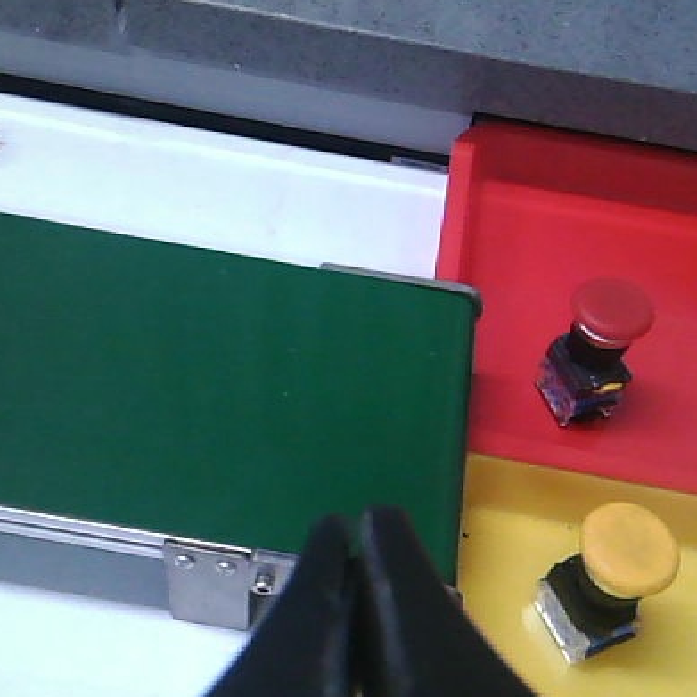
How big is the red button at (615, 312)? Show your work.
Actual size ≈ 3.7 cm
Endpoints: (573, 312), (653, 312)
Size in pixels = 653 - 573 = 80 px
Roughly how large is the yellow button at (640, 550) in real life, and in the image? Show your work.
Actual size ≈ 3.6 cm
Endpoints: (582, 550), (678, 550)
Size in pixels = 678 - 582 = 96 px
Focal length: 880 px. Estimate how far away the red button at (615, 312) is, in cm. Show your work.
Depth = focal length · actual size / size in pixels = 880 · 3.7 / 80 = 40.7 cm
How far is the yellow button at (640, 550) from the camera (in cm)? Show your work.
Depth = focal length · actual size / size in pixels = 880 · 3.6 / 96 = 33.0 cm
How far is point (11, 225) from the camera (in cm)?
41.8
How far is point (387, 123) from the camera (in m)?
0.569
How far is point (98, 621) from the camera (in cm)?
37.6
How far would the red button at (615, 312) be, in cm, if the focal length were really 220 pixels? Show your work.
Depth = focal length · actual size / size in pixels = 220 · 3.7 / 80 = 10.2 cm
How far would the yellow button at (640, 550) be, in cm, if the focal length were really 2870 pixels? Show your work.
Depth = focal length · actual size / size in pixels = 2870 · 3.6 / 96 = 107.6 cm
